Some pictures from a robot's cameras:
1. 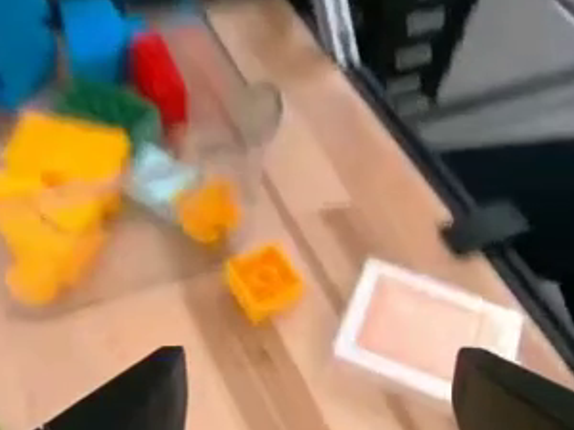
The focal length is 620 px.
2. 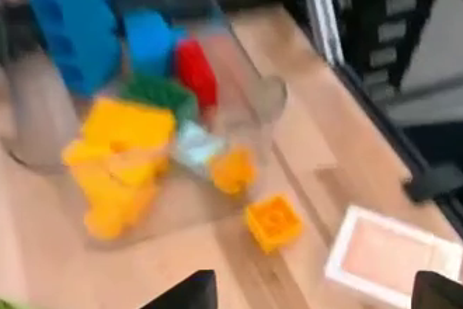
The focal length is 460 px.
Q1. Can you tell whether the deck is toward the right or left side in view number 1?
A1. Right

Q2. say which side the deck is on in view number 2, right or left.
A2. Right

